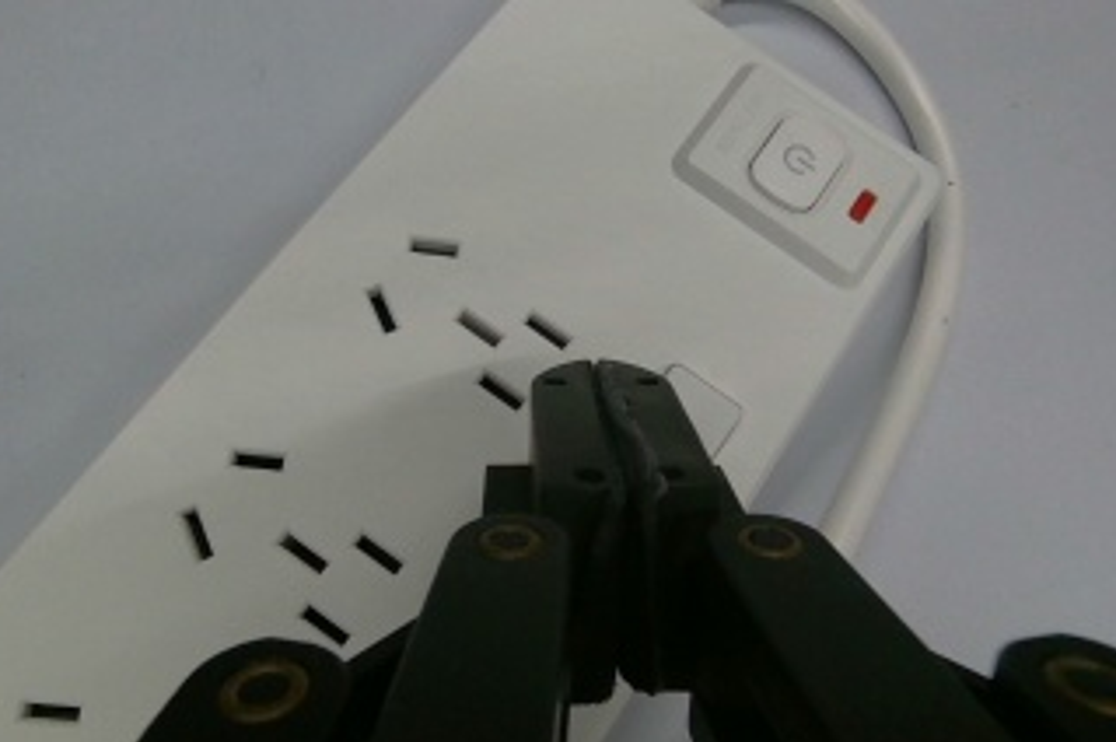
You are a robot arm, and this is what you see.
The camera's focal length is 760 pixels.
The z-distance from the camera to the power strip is 5 inches.
